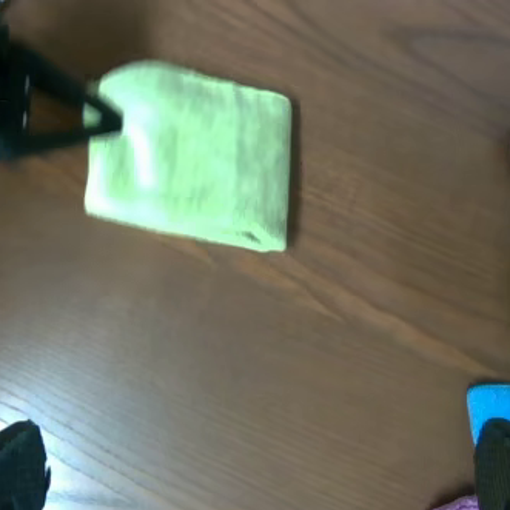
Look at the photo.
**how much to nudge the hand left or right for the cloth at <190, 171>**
Probably 4.8 centimetres left.

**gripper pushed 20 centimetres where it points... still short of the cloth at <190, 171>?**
yes

